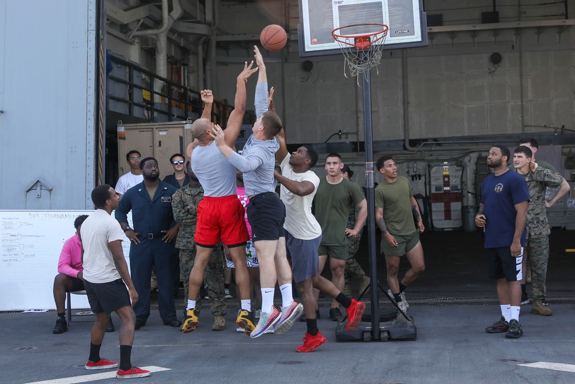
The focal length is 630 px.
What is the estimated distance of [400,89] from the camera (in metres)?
21.7

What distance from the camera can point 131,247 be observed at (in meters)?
7.07

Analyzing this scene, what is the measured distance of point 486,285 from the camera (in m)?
9.40

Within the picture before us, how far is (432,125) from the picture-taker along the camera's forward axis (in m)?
21.5

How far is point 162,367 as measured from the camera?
521 cm

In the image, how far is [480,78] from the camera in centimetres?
2120

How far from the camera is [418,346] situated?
18.4 ft

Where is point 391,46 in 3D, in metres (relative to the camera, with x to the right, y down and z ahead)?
(1.04, -1.44, 6.23)

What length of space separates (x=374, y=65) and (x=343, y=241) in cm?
197

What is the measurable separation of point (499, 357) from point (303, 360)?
1.61 meters

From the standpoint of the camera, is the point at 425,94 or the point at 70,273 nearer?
the point at 70,273

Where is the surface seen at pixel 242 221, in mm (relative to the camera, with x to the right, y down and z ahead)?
(-417, 280, 5852)

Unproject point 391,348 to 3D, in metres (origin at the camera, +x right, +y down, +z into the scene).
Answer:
(0.93, 1.39, 5.58)

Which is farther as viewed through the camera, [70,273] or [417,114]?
[417,114]

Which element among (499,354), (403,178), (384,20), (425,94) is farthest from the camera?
(425,94)

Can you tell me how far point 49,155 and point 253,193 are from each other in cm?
423

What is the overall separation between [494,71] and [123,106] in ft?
43.1

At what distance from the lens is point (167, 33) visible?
16828 millimetres

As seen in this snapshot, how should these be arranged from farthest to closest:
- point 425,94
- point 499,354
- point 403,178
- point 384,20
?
point 425,94 > point 403,178 > point 384,20 > point 499,354

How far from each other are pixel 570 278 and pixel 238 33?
14.9 metres

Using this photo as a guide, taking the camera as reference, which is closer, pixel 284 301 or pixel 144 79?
pixel 284 301

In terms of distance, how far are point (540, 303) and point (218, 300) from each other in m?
3.54

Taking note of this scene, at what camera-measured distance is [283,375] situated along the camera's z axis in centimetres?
475
